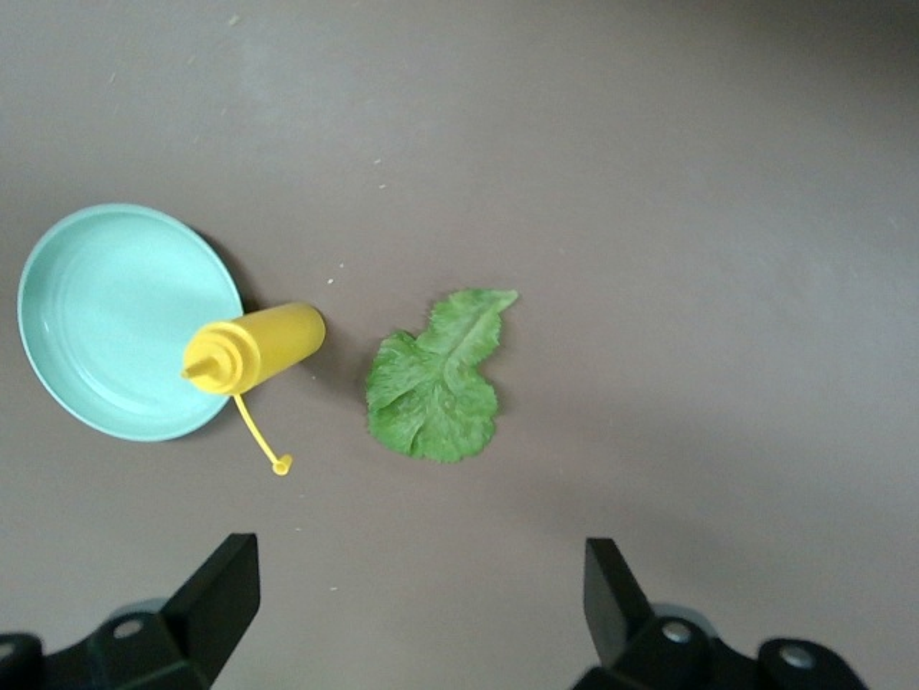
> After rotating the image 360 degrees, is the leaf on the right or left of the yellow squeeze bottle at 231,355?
right
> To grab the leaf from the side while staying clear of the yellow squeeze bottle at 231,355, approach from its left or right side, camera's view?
right
